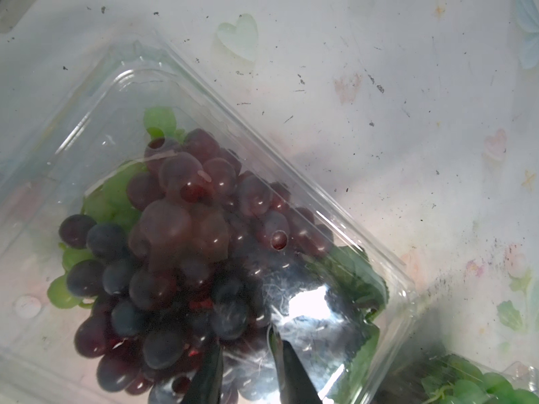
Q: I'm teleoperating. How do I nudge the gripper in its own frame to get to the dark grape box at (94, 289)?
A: left by 7.6 cm; up by 0.8 cm; forward by 2.2 cm
